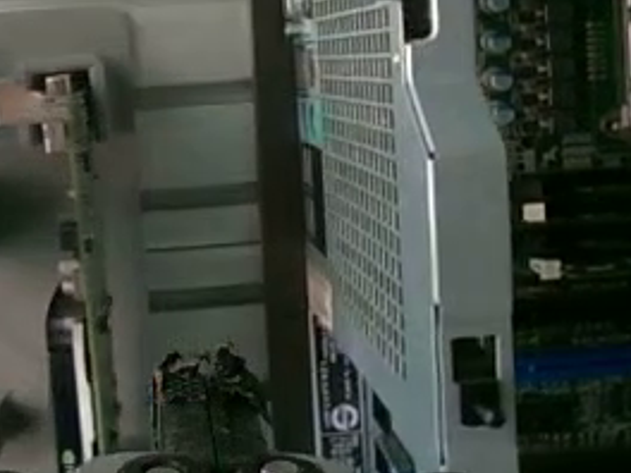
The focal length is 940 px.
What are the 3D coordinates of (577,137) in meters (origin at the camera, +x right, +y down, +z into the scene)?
(0.097, -0.038, 0.371)

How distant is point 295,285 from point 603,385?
12.6 centimetres

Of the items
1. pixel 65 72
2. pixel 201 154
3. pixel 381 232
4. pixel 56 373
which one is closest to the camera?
pixel 381 232

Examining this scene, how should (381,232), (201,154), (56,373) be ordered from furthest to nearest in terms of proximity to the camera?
(201,154)
(56,373)
(381,232)

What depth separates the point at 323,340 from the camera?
1.210ft

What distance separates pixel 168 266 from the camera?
0.370 m

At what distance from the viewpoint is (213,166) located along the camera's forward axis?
0.366 meters

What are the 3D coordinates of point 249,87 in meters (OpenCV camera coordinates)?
(-0.025, -0.058, 0.363)

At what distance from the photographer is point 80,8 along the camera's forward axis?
0.343m

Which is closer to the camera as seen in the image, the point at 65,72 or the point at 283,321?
the point at 65,72

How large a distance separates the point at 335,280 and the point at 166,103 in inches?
3.98

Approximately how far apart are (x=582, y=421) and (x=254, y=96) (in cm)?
17.7

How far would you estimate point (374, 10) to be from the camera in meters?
0.236

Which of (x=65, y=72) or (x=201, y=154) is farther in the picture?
(x=201, y=154)

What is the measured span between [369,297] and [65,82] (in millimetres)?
120

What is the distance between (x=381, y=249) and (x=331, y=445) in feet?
0.468

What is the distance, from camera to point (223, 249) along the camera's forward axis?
1.223ft

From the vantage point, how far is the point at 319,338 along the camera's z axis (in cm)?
36.8

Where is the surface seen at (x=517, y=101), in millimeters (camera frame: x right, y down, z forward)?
(74, -51, 363)

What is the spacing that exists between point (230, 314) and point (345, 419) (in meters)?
0.058

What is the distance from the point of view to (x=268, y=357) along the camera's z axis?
0.370 meters

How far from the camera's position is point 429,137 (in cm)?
20.9
